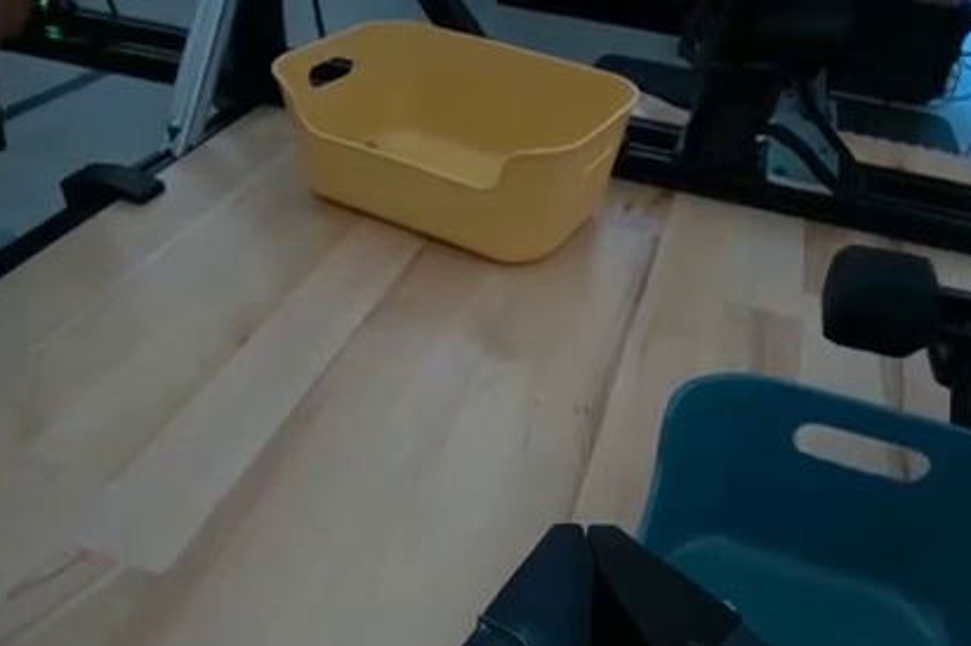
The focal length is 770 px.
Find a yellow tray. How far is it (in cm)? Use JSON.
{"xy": [463, 128], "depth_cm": 54.2}
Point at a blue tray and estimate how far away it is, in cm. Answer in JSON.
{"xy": [939, 588], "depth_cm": 28.9}
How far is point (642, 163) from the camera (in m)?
0.554
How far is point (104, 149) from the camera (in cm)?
53.9
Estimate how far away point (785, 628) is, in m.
0.286
